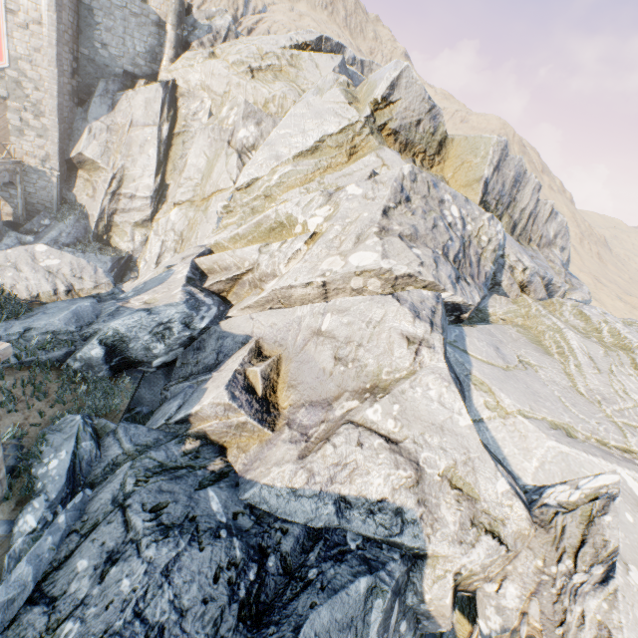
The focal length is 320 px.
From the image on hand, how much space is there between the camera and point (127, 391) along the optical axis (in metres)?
8.30

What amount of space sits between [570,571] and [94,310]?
11.9m

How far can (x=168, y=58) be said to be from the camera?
80.0 feet

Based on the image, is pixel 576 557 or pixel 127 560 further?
pixel 127 560

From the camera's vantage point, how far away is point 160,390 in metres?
9.17

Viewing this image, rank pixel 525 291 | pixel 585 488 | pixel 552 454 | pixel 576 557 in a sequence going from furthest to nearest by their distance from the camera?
pixel 525 291 > pixel 552 454 > pixel 585 488 > pixel 576 557

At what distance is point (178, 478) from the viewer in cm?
545

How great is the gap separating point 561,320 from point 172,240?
20473mm

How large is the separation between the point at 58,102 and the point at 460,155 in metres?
27.6

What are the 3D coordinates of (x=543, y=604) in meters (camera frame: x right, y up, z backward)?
(2.66, -3.38, -3.77)

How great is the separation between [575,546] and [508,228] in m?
18.9

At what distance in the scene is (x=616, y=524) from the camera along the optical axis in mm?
3730

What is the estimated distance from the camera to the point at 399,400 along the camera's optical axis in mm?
5613

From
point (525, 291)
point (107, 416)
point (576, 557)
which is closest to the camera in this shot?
point (576, 557)

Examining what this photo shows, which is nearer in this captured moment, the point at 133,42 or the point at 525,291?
the point at 525,291

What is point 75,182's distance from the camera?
25.5 metres

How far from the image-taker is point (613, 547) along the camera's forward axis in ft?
11.7

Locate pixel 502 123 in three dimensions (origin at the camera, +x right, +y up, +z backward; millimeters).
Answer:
(35188, 37477, -61031)

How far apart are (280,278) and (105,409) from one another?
5367mm

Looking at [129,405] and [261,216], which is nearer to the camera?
[129,405]

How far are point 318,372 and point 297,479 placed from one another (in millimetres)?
2389

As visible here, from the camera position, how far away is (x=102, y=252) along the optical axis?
22.8 m

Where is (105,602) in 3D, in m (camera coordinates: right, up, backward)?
(-2.49, -3.30, -3.71)
